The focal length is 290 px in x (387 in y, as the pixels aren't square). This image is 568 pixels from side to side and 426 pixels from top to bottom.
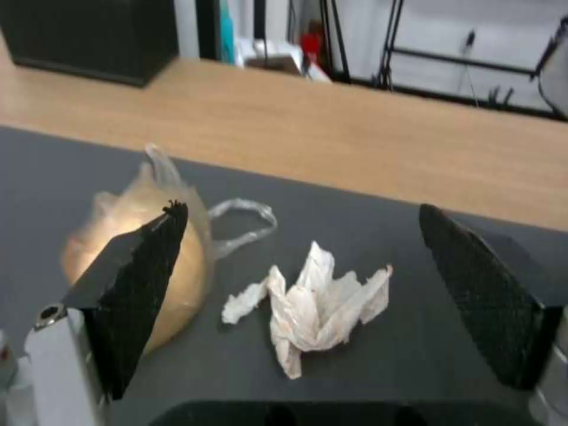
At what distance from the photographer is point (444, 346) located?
0.206 metres

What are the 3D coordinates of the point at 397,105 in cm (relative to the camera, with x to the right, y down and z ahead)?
(19.3, -13.5, 49.1)

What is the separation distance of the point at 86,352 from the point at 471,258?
0.370 ft

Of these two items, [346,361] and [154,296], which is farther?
[346,361]

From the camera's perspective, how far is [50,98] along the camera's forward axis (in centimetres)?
41.2

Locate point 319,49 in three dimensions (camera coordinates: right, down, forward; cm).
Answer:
(31.1, -106.3, 252.9)

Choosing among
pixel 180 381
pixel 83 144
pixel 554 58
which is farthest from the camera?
pixel 554 58

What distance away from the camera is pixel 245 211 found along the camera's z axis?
283 mm

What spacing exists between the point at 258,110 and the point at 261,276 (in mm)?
254

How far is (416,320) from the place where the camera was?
218 millimetres

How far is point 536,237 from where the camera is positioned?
0.304m

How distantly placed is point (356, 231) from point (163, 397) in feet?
0.622

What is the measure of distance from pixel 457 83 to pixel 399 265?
2.967 metres

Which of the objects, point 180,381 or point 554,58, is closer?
point 180,381

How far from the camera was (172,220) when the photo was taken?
0.114 meters

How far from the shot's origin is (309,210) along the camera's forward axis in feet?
0.958

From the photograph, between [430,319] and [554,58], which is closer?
[430,319]

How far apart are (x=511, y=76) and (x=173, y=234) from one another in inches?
129.21

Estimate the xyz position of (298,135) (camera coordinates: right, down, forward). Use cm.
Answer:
(1.9, -7.7, 39.3)

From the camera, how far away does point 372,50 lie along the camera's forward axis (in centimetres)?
268.9

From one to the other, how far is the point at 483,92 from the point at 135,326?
10.696 feet

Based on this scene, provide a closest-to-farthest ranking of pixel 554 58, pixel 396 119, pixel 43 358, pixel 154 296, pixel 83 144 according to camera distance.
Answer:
pixel 43 358
pixel 154 296
pixel 83 144
pixel 396 119
pixel 554 58

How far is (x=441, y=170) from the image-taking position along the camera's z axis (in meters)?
0.370
